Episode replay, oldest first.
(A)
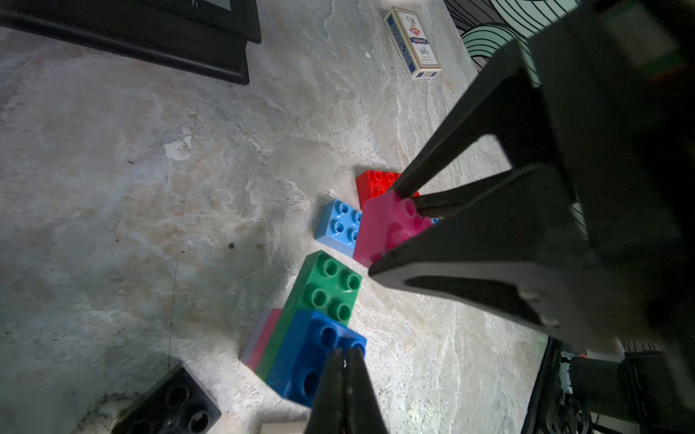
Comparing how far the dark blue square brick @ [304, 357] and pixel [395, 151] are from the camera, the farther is pixel [395, 151].
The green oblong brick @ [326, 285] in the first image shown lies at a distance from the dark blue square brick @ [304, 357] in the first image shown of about 36 mm.
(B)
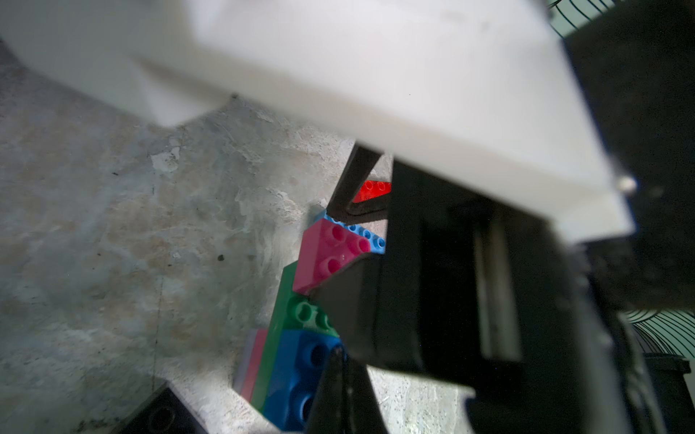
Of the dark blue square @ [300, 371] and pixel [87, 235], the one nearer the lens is the dark blue square @ [300, 371].
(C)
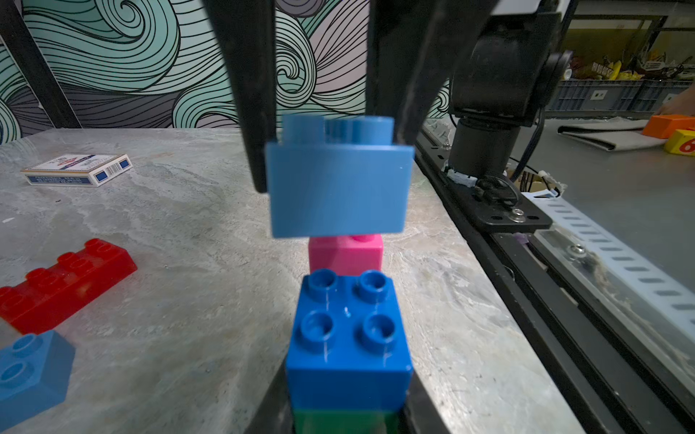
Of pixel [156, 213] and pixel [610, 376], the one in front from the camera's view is pixel [610, 376].
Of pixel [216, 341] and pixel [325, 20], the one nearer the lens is pixel [216, 341].
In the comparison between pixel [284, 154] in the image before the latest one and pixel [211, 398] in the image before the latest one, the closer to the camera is pixel [211, 398] in the image before the latest one.
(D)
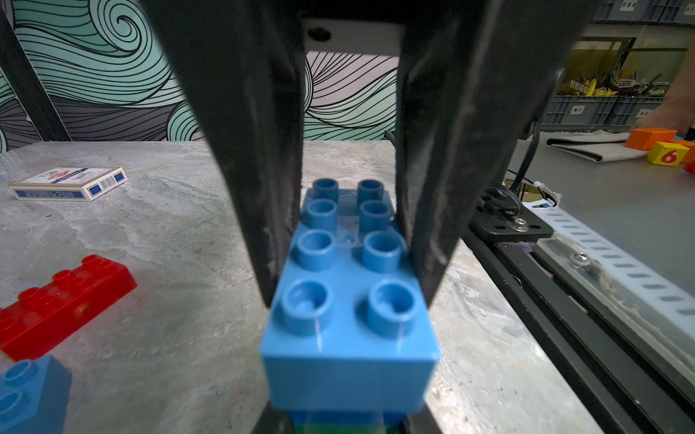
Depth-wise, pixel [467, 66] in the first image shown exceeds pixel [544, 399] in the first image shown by 156 mm.
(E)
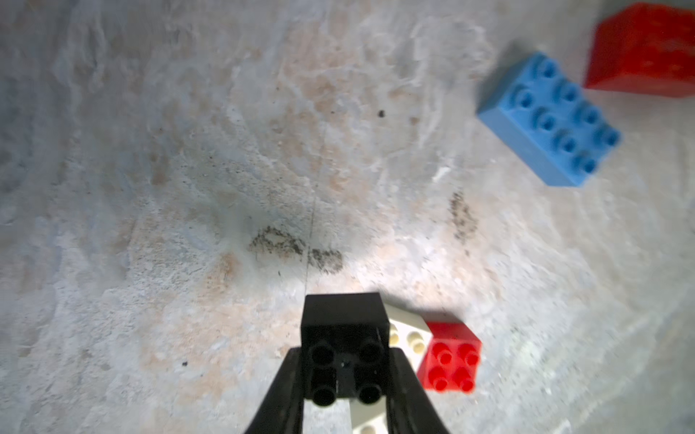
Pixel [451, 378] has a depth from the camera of 146 mm.
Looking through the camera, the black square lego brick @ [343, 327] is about 84 mm away.
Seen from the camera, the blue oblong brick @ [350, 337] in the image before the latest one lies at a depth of 48 mm.
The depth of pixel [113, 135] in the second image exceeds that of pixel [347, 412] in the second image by 83 mm.
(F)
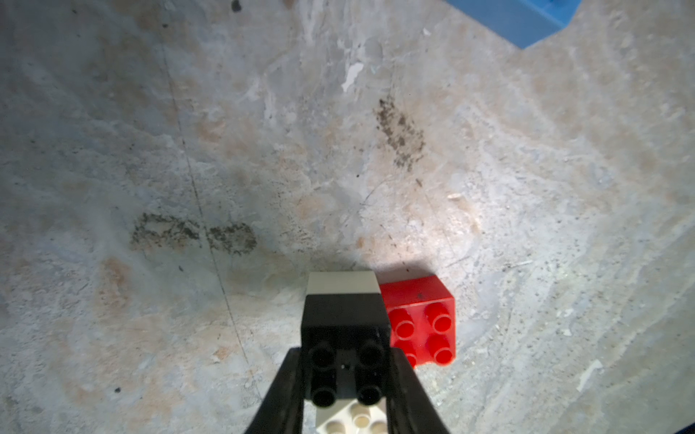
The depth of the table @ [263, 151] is 105 mm.
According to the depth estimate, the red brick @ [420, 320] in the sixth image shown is 107 mm from the camera.
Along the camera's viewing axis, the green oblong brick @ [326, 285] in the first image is 128 mm out.
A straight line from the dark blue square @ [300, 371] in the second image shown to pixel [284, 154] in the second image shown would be 164 mm long.
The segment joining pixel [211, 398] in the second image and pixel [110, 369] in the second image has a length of 51 mm.
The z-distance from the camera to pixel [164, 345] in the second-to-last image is 154 mm.
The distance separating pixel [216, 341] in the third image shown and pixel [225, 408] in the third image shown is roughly 36 mm.
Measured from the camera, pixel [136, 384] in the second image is 123 mm away.
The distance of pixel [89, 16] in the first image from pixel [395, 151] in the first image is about 250 mm.
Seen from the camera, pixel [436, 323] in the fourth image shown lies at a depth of 149 mm.
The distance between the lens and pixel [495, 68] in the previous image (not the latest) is 139 mm.
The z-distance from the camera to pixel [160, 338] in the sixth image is 128 mm.
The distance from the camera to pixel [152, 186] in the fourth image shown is 280 mm.
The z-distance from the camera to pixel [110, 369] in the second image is 120 mm.
